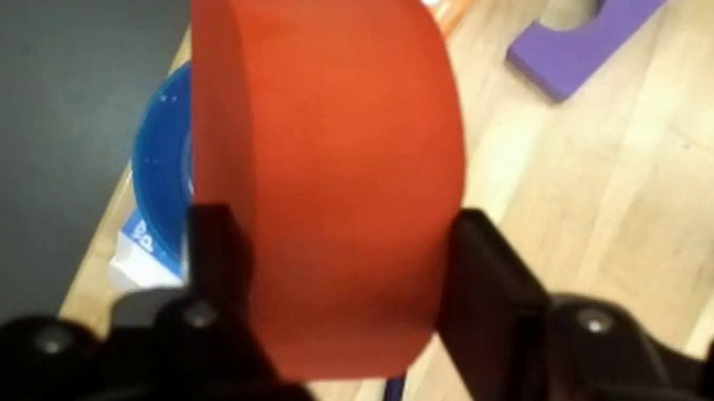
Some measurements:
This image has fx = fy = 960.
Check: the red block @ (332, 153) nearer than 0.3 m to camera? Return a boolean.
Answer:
True
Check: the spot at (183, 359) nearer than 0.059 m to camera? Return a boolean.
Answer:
False
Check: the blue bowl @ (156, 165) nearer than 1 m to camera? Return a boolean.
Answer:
True
